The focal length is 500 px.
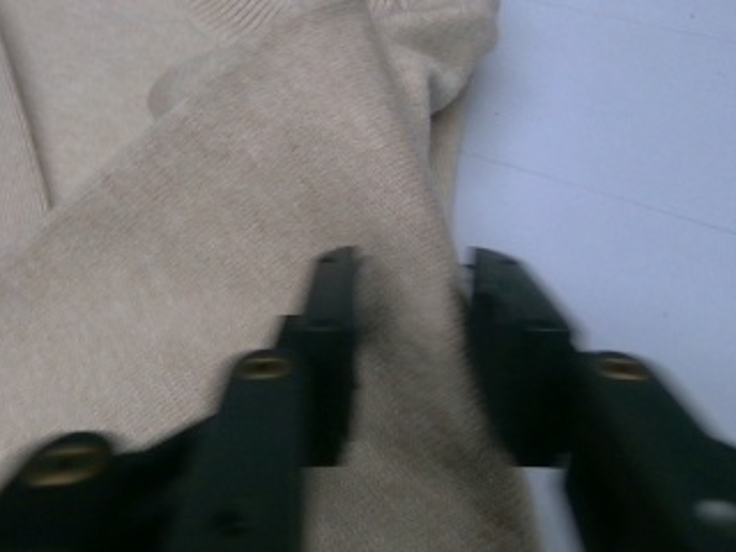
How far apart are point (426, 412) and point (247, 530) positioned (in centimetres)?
6.0

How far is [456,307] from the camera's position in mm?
109

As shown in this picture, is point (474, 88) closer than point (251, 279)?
No

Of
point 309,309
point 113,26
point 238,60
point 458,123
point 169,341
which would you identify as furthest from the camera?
point 113,26

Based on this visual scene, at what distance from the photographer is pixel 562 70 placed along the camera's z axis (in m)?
0.203

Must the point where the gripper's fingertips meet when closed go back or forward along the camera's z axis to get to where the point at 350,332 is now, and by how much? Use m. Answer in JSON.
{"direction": "back", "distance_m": 0.034}

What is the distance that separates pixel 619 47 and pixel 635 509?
0.690 feet

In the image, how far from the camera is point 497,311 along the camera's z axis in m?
0.085

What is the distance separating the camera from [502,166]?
178 mm

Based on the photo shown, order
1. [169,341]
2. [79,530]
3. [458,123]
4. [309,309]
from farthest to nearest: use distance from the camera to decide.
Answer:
[458,123] > [169,341] > [309,309] > [79,530]

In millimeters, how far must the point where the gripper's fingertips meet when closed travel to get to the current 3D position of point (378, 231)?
22

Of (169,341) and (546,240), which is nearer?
(169,341)

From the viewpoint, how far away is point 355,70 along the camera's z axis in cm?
14.0

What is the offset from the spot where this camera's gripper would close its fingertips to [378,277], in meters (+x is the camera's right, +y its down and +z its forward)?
(-0.008, -0.006, 0.008)

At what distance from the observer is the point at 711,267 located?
0.154 m

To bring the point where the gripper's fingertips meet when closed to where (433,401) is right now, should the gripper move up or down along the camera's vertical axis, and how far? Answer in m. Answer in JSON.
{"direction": "down", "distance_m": 0.019}

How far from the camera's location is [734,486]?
0.171ft

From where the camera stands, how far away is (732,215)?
0.163 metres

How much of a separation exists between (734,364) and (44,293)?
195 mm

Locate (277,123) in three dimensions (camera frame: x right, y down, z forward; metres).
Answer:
(-0.026, -0.043, 0.142)

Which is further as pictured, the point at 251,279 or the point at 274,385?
the point at 251,279

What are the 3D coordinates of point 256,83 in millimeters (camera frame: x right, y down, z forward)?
(-33, -57, 147)

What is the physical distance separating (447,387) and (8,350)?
11.4cm

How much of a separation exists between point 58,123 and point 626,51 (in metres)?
0.228

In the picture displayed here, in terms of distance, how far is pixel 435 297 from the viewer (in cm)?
11.1

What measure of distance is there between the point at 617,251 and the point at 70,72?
21.9 centimetres

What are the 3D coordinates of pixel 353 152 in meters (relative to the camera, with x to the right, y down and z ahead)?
(-0.004, -0.032, 0.130)
